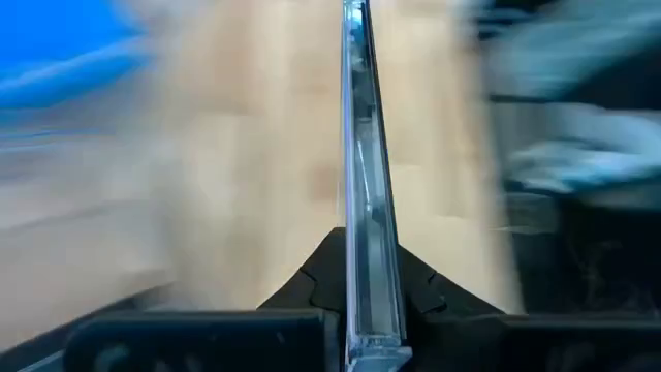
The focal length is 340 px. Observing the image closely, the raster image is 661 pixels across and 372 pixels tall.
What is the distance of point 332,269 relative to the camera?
0.07 meters

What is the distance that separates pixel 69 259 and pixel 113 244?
2.5 cm

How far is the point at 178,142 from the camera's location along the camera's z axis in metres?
0.27

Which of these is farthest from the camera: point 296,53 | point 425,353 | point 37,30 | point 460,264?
point 460,264

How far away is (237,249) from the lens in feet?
0.90

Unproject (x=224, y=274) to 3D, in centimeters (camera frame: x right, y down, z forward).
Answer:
(-8.5, 6.7, 26.3)

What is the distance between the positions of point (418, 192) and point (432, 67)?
0.726 feet

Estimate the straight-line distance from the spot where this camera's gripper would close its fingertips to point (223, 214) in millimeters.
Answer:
193

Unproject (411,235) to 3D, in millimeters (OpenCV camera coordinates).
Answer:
(92, 53, 390)

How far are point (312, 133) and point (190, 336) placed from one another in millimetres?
324

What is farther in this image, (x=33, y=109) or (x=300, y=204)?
(x=300, y=204)

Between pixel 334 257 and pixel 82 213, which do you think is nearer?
pixel 334 257

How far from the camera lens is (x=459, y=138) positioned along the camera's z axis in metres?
0.50

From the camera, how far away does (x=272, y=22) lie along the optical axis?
36.0 centimetres

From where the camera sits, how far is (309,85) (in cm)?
36.5

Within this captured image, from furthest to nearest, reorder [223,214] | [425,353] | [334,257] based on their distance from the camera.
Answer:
[223,214]
[334,257]
[425,353]

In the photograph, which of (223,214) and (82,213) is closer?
(82,213)

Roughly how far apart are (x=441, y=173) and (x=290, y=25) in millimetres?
266

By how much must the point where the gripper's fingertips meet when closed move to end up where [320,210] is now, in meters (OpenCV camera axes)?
(-0.022, 0.001, 0.220)

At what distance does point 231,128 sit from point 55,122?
0.12m

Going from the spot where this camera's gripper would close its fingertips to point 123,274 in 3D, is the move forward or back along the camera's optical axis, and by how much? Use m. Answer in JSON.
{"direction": "forward", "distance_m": 0.115}

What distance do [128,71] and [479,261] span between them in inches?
17.20

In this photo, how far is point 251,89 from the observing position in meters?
0.32

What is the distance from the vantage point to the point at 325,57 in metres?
0.39

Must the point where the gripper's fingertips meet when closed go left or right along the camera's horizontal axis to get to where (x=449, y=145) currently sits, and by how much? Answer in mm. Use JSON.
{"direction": "right", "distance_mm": 160}

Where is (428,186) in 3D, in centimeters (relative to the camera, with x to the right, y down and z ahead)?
(12.3, -0.4, 43.2)

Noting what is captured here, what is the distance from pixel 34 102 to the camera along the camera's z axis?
21.2 centimetres
